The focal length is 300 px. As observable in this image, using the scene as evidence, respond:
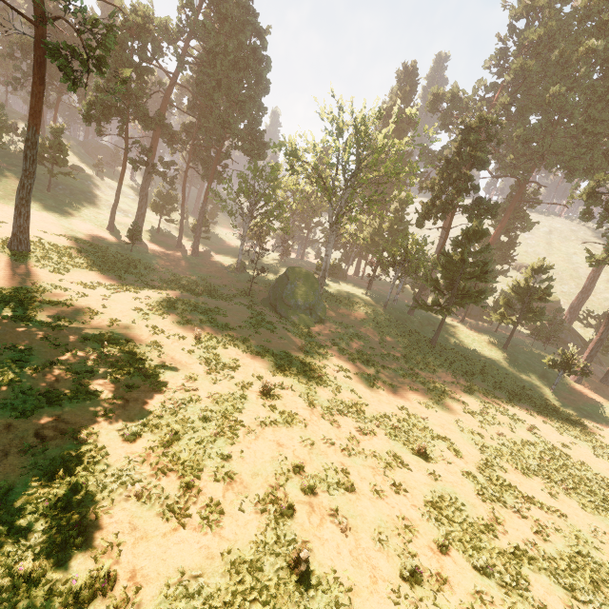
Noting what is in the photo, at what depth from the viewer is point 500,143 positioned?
3341cm

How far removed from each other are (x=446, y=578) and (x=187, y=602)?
25.8 ft

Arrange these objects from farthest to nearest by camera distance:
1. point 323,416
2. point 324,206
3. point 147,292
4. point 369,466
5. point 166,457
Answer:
point 324,206
point 147,292
point 323,416
point 369,466
point 166,457

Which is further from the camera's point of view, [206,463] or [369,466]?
[369,466]

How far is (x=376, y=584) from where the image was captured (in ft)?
29.3

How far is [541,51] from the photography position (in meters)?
45.1

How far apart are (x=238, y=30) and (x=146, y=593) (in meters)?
47.2

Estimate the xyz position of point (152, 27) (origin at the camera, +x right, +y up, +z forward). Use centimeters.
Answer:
(-1667, 3046, 3344)

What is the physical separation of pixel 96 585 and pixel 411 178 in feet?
145

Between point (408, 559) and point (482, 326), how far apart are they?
4477 cm

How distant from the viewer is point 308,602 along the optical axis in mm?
7953

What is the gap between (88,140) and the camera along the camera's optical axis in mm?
73250

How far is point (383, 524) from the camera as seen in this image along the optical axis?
11102 mm

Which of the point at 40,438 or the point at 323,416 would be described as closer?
the point at 40,438

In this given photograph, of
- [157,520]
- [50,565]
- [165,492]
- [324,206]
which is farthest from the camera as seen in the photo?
[324,206]

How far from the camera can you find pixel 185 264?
3991 centimetres

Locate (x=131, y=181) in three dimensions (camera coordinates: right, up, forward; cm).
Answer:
(-4119, 2939, 7262)

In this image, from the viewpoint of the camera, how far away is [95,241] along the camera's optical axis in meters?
33.4

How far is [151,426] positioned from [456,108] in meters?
60.4

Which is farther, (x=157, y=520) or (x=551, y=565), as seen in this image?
(x=551, y=565)

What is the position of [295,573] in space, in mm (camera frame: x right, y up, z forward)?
(-251, -7463, 8453)

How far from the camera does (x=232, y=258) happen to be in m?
49.5

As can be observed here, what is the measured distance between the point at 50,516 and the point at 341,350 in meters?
22.3
